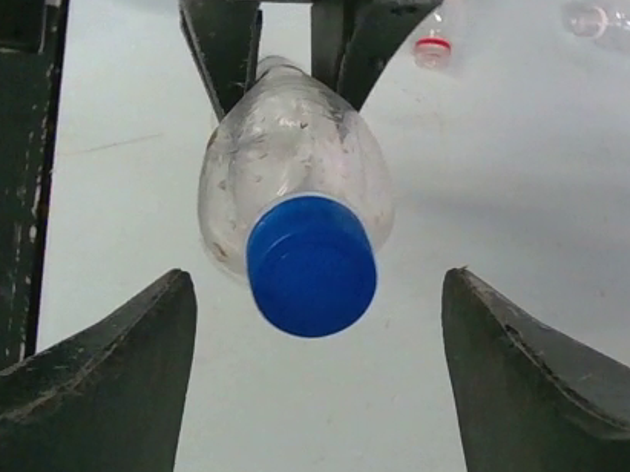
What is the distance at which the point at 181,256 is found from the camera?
461 millimetres

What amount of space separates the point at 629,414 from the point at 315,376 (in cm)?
40.8

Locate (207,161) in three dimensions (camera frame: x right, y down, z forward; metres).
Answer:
(-0.032, -0.023, 0.199)

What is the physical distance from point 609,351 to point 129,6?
1.585 ft

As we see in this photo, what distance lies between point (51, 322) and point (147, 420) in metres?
0.340

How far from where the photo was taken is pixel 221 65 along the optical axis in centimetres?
21.0

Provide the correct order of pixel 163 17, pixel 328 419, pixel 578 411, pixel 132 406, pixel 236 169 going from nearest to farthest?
pixel 578 411 < pixel 132 406 < pixel 236 169 < pixel 328 419 < pixel 163 17

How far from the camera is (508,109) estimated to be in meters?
0.601

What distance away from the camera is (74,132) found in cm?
46.0

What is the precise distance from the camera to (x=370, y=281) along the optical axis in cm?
14.8

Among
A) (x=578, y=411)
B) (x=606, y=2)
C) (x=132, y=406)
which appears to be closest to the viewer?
(x=578, y=411)

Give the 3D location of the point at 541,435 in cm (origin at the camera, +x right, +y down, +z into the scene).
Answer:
(2.7, 2.3, 7.9)

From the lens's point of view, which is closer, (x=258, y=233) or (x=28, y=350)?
(x=258, y=233)

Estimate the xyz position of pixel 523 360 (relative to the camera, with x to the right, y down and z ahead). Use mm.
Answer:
(29, 17, 91)

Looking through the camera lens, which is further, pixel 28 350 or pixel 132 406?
pixel 28 350

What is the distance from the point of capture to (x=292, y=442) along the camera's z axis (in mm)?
450

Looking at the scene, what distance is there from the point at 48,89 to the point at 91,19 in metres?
0.069

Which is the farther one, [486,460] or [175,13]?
[175,13]

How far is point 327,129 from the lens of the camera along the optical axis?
0.190 metres

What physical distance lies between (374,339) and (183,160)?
19.2 centimetres

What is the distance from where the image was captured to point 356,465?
18.12 inches

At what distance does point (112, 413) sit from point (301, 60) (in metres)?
0.431

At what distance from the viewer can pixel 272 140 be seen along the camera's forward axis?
185mm
